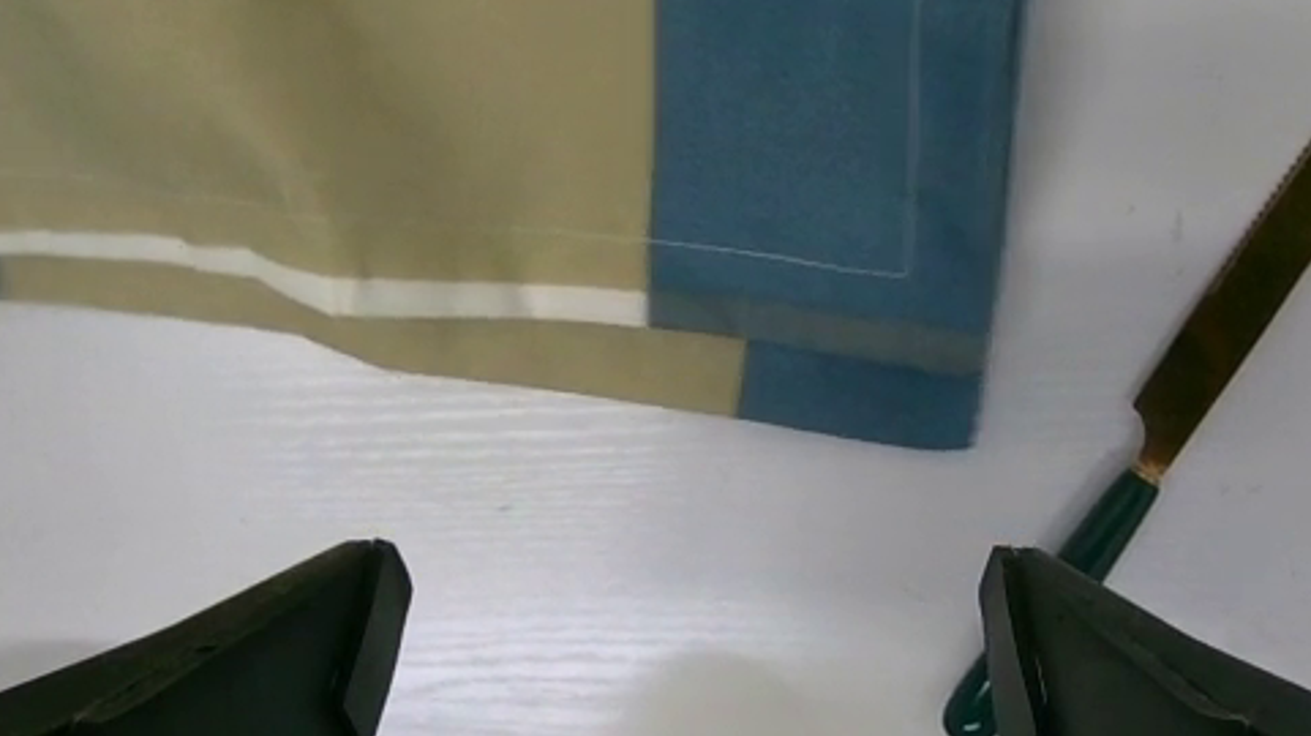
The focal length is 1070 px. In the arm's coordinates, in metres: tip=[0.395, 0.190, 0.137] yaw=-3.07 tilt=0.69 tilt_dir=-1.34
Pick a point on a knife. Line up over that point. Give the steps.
Knife: at (1241, 298)
Where the gripper would land: (773, 419)
Offset right in the picture ≈ 0.108 m
Offset up in the picture ≈ 0.030 m
Picture right, in the arm's axes = (cos(yaw), sin(yaw)) = (cos(-3.07), sin(-3.07)) = (-0.997, -0.072)
Picture up, in the arm's axes = (-sin(yaw), cos(yaw)) = (0.072, -0.997)
Move = offset right * picture right + offset up * picture up = 0.108 * (-0.997, -0.072) + 0.030 * (0.072, -0.997) = (-0.106, -0.038) m
Target = tip + move = (0.395, 0.190) + (-0.106, -0.038) = (0.289, 0.152) m
Distance to move = sqrt((-0.106)^2 + (-0.038)^2) = 0.113 m
Lined up before the move (within 0.02 m)? 0.113 >= 0.02, so no
